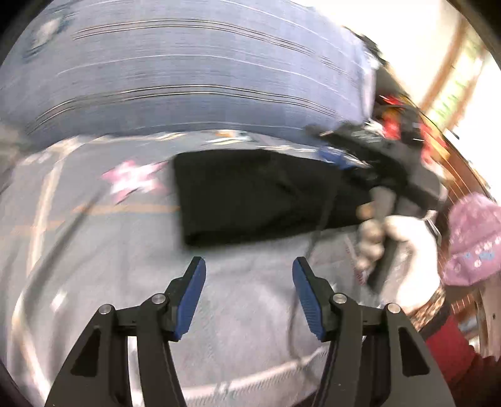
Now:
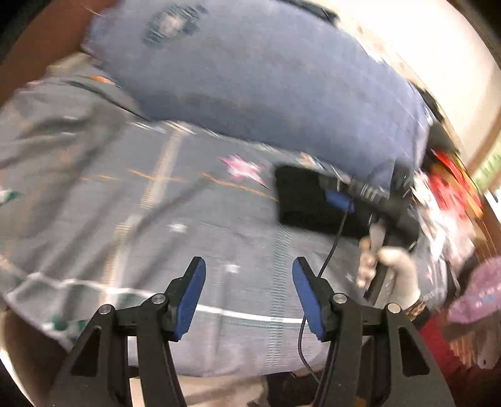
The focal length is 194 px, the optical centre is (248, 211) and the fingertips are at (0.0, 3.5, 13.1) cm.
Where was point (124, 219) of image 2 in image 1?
[18, 301]
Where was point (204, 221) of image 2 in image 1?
[86, 279]
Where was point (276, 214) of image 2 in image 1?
[180, 235]
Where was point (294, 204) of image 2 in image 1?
[205, 211]
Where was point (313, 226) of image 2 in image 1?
[237, 237]
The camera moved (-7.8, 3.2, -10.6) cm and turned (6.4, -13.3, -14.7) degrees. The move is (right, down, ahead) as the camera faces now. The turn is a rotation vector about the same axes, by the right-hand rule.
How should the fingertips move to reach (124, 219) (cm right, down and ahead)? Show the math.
Same point in image 1: (18, 301)
Lens distortion: too large to triangulate
Depth by eye ≈ 22.2 cm
Right of the camera ≈ -16.7 cm
Down from the camera ≈ 1.1 cm
Offset = (right, down, depth) - fingertips = (-16.7, 1.1, 22.2) - (0.0, 3.5, 13.1) = (-16.7, -2.4, 9.1) cm
If I closed now, would that point be between the fingertips? no
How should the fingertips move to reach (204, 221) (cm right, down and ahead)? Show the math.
Same point in image 1: (86, 279)
Lens distortion: too large to triangulate
Depth by eye ≈ 26.1 cm
Right of the camera = (x - centre x) * depth / focal length = (204 - 248) * 26.1 / 194 = -5.9 cm
Down from the camera = (y - centre y) * depth / focal length = (221 - 211) * 26.1 / 194 = 1.3 cm
Offset = (right, down, depth) - fingertips = (-5.9, 1.3, 26.1) - (0.0, 3.5, 13.1) = (-5.9, -2.2, 13.0) cm
If I closed now, would that point be between the fingertips? no
